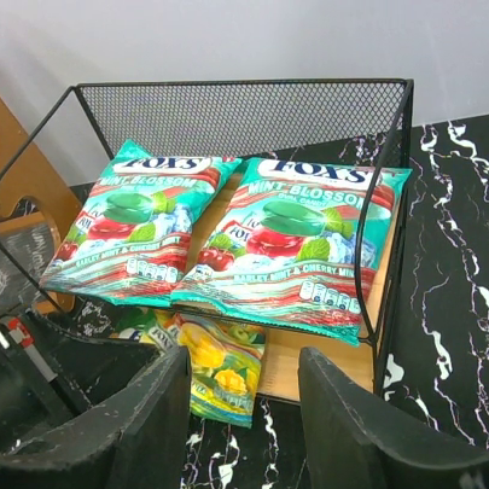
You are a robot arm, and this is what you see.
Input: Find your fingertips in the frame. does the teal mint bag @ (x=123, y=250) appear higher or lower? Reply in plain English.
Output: In the frame, the teal mint bag @ (x=123, y=250) appears higher than the fingertips.
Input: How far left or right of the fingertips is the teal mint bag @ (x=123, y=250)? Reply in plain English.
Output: I'd say 9.0 cm to the left.
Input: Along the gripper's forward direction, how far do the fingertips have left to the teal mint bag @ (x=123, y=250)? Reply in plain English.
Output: About 17.7 cm along the axis.
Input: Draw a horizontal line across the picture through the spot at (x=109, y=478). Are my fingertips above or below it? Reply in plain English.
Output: In the picture, the fingertips are above the spot at (x=109, y=478).
